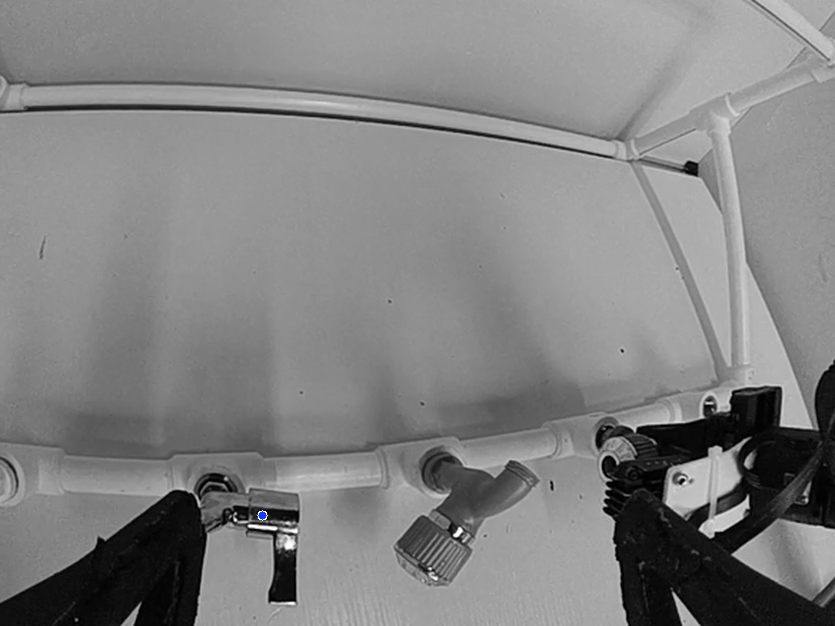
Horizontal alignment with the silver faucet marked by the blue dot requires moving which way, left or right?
left
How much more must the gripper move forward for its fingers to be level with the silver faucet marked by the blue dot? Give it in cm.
9.4
